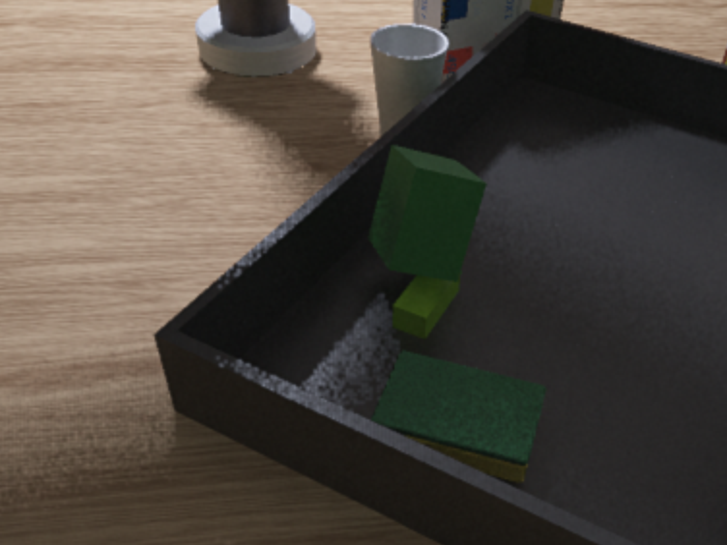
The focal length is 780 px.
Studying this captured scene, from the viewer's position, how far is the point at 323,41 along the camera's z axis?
990mm

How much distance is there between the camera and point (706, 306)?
0.626 m

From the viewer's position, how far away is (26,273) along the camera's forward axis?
0.660 meters

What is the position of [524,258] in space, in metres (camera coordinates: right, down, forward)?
(0.141, -0.013, 0.673)

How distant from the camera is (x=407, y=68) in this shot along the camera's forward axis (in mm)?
746

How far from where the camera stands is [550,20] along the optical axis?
870mm

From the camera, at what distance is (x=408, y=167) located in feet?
1.874

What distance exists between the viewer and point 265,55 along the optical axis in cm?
89.8

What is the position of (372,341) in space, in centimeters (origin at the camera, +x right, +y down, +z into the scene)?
(0.7, 5.3, 59.6)

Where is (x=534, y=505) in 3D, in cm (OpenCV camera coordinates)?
(9.1, 12.4, 40.1)

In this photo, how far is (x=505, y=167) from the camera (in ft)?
2.560

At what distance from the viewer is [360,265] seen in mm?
664
